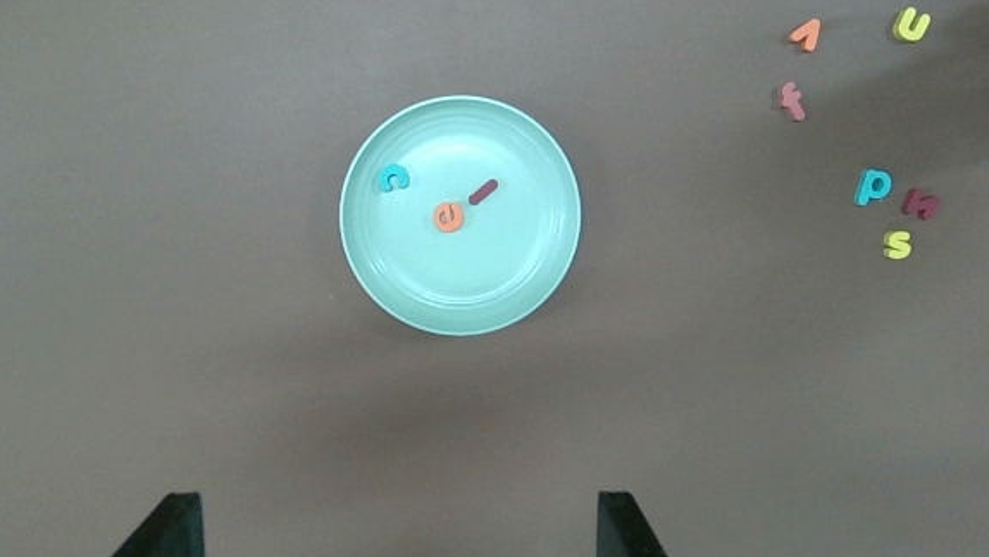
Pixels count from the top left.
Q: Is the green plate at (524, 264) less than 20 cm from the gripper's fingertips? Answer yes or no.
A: No.
